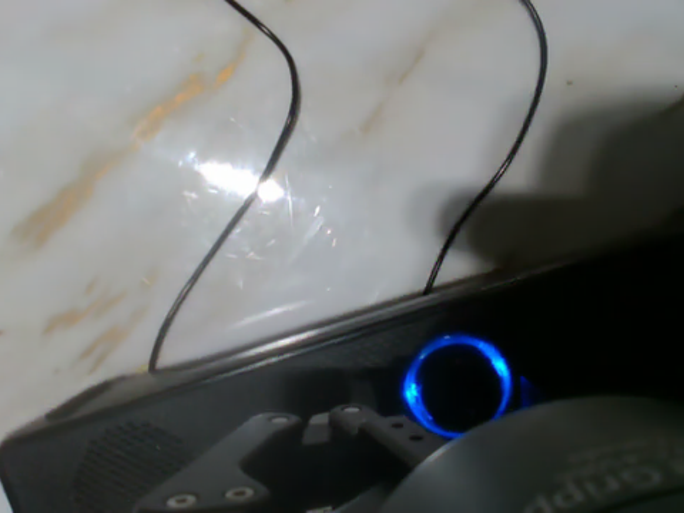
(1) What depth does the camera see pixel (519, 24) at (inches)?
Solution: Around 10.6 inches.
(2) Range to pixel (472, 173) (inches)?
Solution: Around 10.8 inches.
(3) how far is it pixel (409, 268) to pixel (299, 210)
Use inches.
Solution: Around 2.1 inches.
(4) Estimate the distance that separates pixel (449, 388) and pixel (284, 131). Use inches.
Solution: Around 5.1 inches.
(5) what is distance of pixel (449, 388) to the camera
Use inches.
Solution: Around 8.0 inches.
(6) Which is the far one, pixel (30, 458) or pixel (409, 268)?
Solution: Pixel (409, 268).
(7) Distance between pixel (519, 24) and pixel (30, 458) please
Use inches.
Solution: Around 9.6 inches.
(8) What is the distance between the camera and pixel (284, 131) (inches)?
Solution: Around 10.7 inches.
